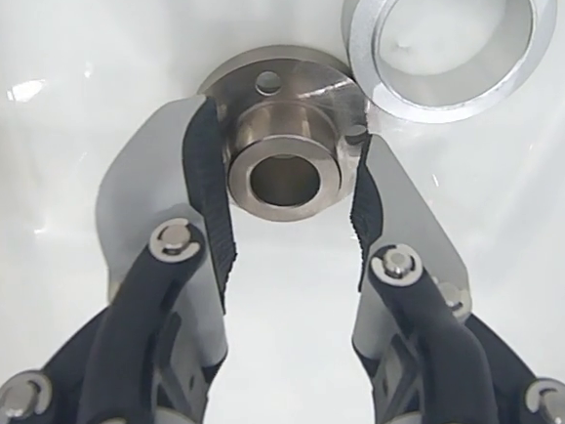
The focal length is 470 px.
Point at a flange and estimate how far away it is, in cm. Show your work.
Position in the image: (291, 109)
Endpoints: (268, 47), (317, 211)
Size in pixels = sqrt((317 - 268)**2 + (211 - 47)**2) = 171 px
Actual size ~ 4.6 cm
Depth = focal length * actual size / size in pixels = 470 * 4.6 / 171 = 12.6 cm
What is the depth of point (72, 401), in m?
0.07
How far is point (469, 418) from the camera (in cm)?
6.4
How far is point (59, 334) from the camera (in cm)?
20.1
